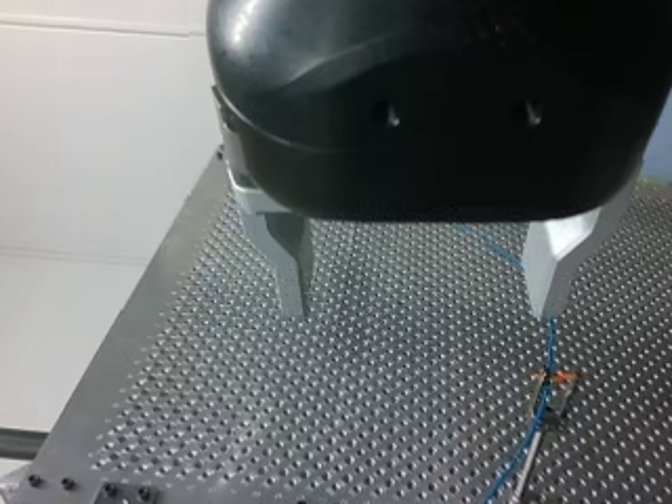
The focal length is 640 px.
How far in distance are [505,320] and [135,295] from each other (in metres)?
0.455

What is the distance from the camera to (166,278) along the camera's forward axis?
829 mm

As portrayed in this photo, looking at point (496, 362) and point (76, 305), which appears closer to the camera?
point (496, 362)

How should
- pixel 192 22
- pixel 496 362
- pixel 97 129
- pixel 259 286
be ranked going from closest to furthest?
1. pixel 496 362
2. pixel 259 286
3. pixel 192 22
4. pixel 97 129

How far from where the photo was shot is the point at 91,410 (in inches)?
25.82

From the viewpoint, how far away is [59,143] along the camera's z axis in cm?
171.8

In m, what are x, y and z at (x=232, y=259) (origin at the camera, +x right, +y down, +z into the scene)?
(-0.138, 0.010, 0.862)

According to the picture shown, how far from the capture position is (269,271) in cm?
83.9

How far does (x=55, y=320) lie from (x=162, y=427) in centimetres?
126.4

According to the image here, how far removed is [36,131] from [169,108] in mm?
374

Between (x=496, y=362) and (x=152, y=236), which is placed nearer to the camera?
(x=496, y=362)

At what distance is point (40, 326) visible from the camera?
174.1 centimetres

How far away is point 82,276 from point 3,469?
632 mm

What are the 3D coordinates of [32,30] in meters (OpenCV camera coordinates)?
(-0.699, -0.511, 1.540)

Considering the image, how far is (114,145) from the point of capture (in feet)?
5.572

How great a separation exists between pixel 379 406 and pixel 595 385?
0.797ft

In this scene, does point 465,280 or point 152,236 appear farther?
point 152,236

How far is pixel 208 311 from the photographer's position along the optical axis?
30.64 inches

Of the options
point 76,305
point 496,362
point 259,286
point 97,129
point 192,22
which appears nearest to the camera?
point 496,362

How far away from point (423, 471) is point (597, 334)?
0.299 metres

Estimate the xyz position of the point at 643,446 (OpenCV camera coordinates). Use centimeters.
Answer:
(31.0, 19.6, 62.3)

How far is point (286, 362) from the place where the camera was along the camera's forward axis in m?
0.712

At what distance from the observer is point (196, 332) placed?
0.749 m
